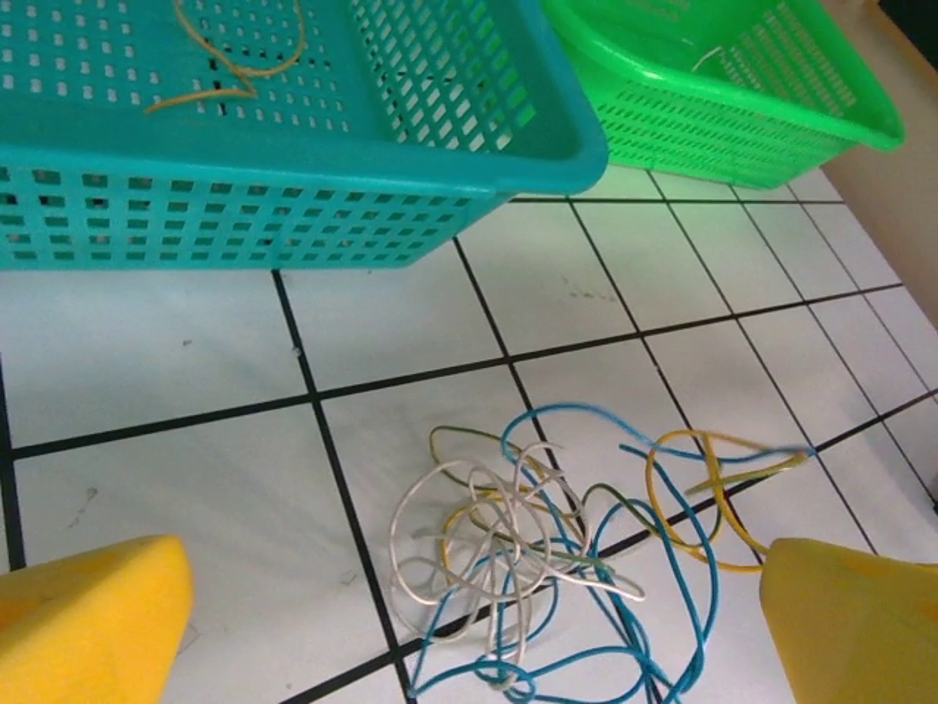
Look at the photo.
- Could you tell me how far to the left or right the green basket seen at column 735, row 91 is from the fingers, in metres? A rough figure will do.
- 0.15 m to the right
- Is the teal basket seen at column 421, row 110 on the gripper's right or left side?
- Left
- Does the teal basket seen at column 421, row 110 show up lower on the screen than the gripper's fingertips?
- Nope
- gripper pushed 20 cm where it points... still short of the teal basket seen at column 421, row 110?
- Yep
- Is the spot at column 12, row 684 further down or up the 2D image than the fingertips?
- Down
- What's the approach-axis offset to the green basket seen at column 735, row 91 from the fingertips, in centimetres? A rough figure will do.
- ~29 cm
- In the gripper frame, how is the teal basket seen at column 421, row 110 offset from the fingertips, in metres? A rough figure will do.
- 0.03 m to the left, 0.05 m up, 0.24 m forward
